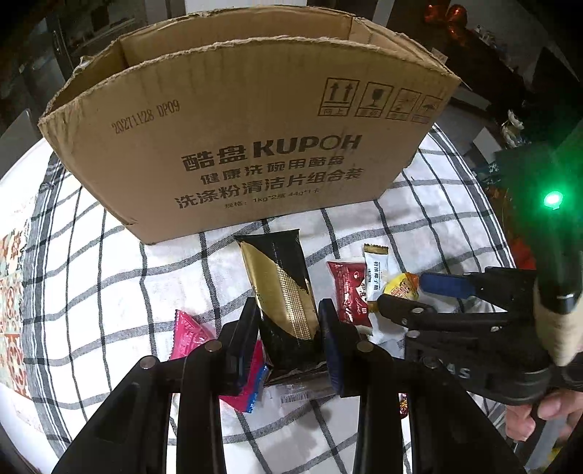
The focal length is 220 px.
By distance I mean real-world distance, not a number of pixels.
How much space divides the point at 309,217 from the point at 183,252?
0.385 feet

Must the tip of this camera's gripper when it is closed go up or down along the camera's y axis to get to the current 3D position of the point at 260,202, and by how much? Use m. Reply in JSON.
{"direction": "up", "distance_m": 0.069}

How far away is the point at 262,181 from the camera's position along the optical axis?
14.0cm

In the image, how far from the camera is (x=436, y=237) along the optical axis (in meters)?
0.210

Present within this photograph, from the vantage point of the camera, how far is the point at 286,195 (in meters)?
0.166

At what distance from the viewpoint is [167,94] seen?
0.208ft

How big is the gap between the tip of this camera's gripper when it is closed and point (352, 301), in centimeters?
5.7

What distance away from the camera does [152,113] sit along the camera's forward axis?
6.8 centimetres

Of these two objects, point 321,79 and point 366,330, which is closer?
point 321,79

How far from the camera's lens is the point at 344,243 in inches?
7.76

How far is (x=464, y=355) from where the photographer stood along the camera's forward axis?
67 millimetres

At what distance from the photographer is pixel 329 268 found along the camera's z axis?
18.6 centimetres

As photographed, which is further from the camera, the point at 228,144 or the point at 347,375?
the point at 228,144

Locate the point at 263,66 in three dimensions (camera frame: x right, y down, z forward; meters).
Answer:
(-0.010, -0.070, 0.065)

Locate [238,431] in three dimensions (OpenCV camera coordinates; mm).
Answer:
(-41, 146, 131)

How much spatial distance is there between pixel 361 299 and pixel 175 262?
15.6 centimetres

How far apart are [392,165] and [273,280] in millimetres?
130

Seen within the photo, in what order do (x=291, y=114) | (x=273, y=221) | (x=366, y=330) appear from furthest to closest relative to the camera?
(x=273, y=221)
(x=366, y=330)
(x=291, y=114)

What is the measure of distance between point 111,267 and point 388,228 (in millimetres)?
278

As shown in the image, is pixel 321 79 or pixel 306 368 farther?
pixel 306 368

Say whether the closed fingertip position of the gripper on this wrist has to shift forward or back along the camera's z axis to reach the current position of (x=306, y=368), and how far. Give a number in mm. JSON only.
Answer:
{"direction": "back", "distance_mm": 34}

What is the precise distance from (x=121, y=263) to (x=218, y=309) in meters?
0.110

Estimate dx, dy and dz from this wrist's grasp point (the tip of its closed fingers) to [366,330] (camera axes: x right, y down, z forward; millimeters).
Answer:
(61, 29, 28)

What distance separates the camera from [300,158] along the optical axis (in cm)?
12.8

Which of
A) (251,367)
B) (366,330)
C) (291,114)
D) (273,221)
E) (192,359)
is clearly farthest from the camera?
(273,221)

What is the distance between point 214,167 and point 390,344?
0.618 feet

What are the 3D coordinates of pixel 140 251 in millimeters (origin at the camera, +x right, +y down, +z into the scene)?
(-138, 3, 175)
